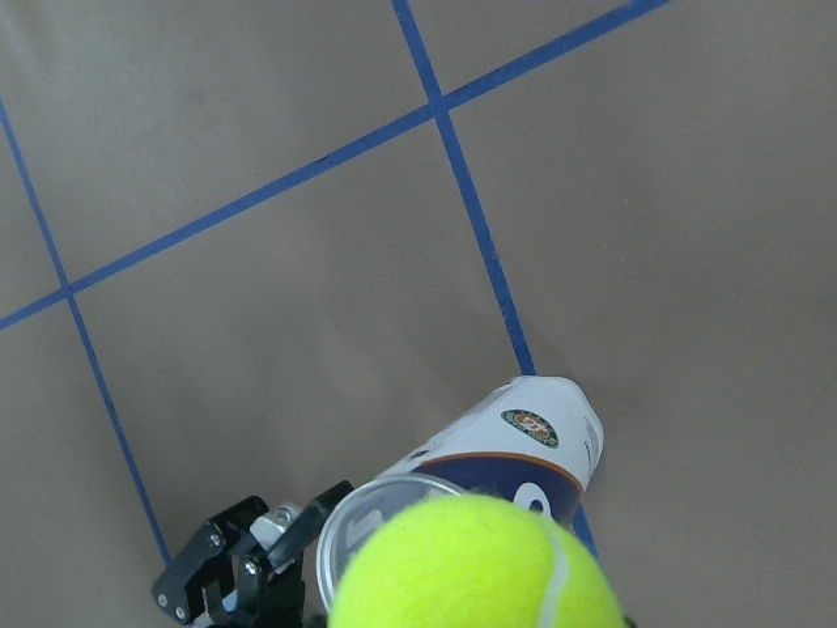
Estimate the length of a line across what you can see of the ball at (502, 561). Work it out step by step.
Physical size: about 5.8 cm
Opposite edges: (351, 561), (594, 561)
Size in pixels = 594 - 351 = 243 px
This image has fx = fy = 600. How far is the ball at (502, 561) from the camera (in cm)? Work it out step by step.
Depth = focal length * physical size / size in pixels = 600 * 5.8 / 243 = 14.3 cm
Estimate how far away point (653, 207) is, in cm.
35.2
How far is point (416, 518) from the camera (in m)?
0.141
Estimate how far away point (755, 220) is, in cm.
33.2
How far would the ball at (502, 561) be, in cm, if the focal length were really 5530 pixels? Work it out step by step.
Depth = focal length * physical size / size in pixels = 5530 * 5.8 / 243 = 132.0 cm
